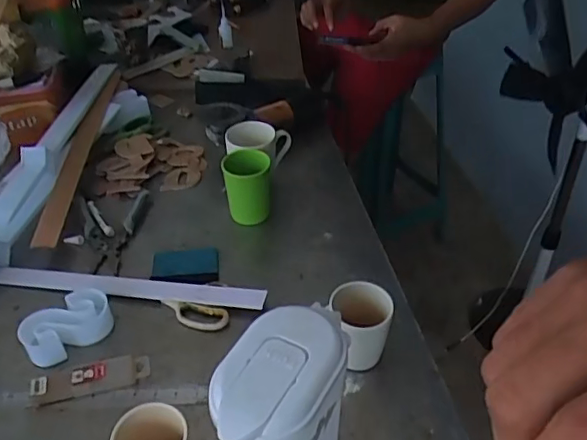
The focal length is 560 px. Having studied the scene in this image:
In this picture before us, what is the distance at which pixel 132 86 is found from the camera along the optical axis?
4.259ft

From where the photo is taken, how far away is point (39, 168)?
3.081 feet

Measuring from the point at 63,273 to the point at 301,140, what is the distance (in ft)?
1.648

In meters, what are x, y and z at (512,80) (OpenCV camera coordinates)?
(0.467, -0.298, 1.215)

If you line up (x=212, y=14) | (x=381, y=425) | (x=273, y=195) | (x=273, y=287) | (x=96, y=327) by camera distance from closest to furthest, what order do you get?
(x=381, y=425), (x=96, y=327), (x=273, y=287), (x=273, y=195), (x=212, y=14)

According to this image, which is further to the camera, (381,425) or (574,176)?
(574,176)

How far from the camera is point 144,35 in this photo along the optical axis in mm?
1469

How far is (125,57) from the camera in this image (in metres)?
1.409

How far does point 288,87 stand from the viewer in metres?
1.216

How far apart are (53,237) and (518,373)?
816 millimetres

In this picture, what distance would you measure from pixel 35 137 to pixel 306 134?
22.40 inches

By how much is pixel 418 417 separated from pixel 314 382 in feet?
0.748

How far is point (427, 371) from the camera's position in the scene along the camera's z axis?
0.692 metres

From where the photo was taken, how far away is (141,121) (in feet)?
3.932

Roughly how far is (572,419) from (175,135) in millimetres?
1104

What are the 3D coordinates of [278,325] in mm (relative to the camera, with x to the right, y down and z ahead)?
(-14, 97, 519)

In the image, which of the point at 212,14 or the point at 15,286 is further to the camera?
the point at 212,14

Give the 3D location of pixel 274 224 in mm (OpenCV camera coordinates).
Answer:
(-30, 7, 896)

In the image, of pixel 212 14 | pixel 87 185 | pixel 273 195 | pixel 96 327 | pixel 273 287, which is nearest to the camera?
pixel 96 327

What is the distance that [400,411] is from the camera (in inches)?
25.76

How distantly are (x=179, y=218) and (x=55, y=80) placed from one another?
1.738ft

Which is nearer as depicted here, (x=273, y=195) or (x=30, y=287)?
(x=30, y=287)

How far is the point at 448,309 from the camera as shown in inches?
72.15
